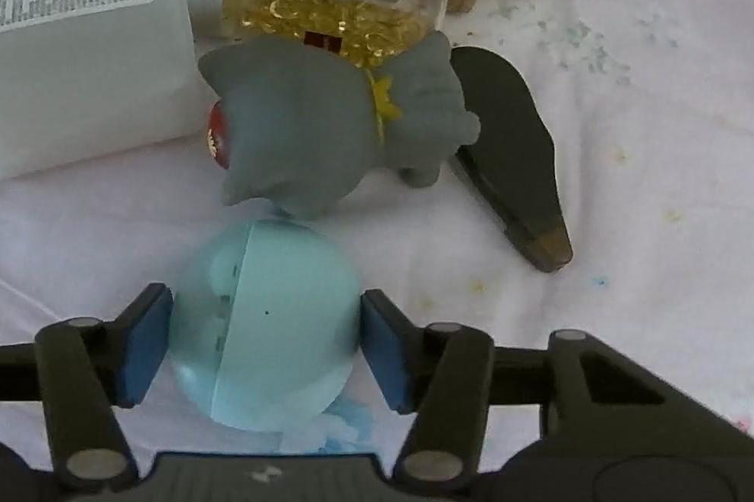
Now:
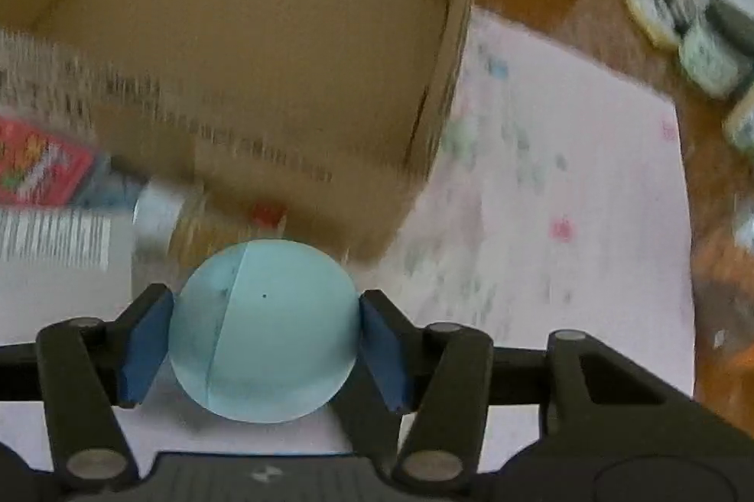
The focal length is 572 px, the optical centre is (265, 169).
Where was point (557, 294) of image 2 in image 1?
[662, 38]
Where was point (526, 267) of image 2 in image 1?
[624, 15]
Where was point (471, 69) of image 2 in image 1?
out of view
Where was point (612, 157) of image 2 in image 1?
out of view
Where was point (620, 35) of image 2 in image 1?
out of view
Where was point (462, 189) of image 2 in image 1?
out of view
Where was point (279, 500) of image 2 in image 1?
on the gripper
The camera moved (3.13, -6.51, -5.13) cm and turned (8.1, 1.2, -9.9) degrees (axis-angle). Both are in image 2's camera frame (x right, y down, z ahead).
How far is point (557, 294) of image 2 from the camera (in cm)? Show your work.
Match in image 1: (662, 38)
Lens distortion: too large to triangulate
Depth by eye: about 28.2 cm
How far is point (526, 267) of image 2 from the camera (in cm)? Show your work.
Match in image 1: (624, 15)
Lens distortion: too large to triangulate
Depth by eye: about 29.0 cm
